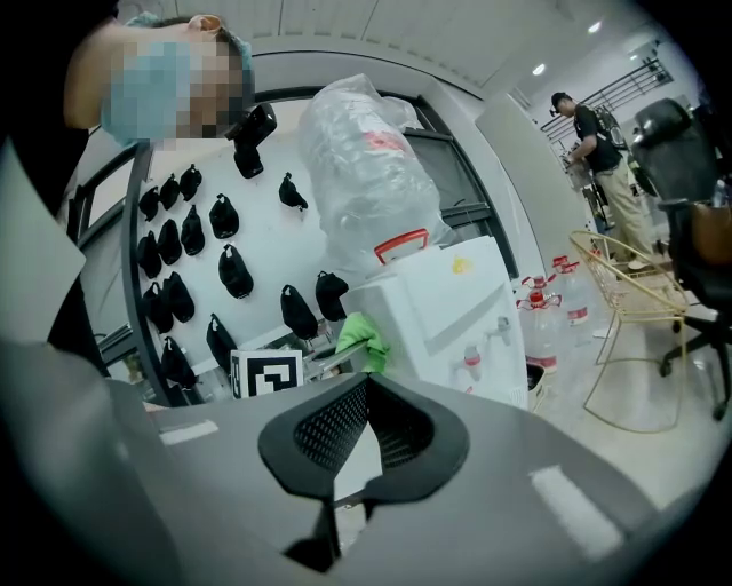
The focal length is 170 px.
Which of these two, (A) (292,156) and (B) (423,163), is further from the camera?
(B) (423,163)

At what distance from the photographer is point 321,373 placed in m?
0.195

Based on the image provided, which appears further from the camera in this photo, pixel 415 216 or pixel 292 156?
pixel 292 156

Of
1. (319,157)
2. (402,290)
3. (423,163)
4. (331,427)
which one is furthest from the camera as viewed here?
(423,163)

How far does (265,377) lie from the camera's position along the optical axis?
0.472 ft

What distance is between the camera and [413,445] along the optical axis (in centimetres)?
6.3

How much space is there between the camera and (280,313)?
77.4cm

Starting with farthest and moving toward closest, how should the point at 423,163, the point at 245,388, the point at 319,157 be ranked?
the point at 423,163 > the point at 319,157 > the point at 245,388

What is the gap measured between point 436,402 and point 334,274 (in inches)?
33.47

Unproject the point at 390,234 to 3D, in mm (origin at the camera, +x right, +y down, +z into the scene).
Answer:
(40, -100, 305)

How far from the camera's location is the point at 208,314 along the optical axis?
2.143 feet

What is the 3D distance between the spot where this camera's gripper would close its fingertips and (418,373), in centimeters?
14.1

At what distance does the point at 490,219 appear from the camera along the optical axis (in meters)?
1.349

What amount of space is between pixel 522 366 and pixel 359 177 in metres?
0.551

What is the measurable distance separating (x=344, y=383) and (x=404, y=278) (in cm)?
15.5

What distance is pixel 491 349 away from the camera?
308 mm

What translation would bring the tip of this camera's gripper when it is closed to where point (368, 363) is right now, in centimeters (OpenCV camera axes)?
(0.7, 6.1, 14.4)

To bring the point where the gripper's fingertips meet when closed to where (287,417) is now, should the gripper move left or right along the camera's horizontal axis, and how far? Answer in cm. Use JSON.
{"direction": "left", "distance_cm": 2.6}

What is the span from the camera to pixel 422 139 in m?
1.176

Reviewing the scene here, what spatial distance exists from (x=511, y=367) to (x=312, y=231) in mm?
968

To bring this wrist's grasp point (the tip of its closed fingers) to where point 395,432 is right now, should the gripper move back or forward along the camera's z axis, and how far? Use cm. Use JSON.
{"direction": "back", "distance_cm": 2.9}

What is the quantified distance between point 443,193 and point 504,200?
0.622m

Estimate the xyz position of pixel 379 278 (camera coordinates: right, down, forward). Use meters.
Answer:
(0.016, -0.015, 0.257)

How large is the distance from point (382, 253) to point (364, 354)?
0.592ft

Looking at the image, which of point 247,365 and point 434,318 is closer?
point 247,365

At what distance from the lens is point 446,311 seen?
0.232 metres

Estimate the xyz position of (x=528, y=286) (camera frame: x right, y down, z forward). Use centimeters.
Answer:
(92.7, -1.2, 78.7)
